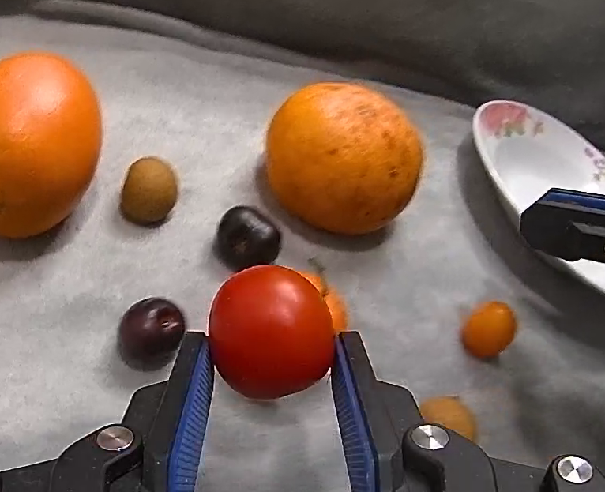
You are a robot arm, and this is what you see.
Find the red tomato. Give the pixel, then the depth in millimeters.
Answer:
column 272, row 330, 104 millimeters
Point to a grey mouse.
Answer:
no grey mouse visible
How far into the scene is the point at column 287, row 458, counting from the camera? I need it in millimeters.
Answer:
151
Which of the point at column 378, row 20 or the point at column 114, row 353 is the shorter distance from the camera?
Answer:
point at column 114, row 353
Locate a longan and estimate the distance from the camera (millimeters).
Answer:
column 147, row 189, 184 millimeters
Point to a kumquat, then give the depth in millimeters.
Answer:
column 490, row 328, 197 millimeters
